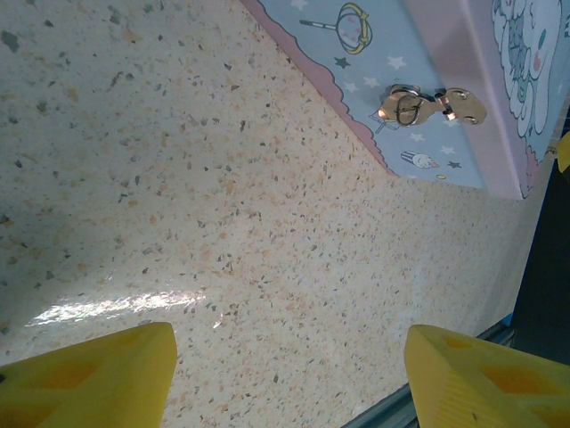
From fingertips to the pale blue cartoon-lidded tin box at column 385, row 60, what's the distance, in centimeters? Return JSON.
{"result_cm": 10}
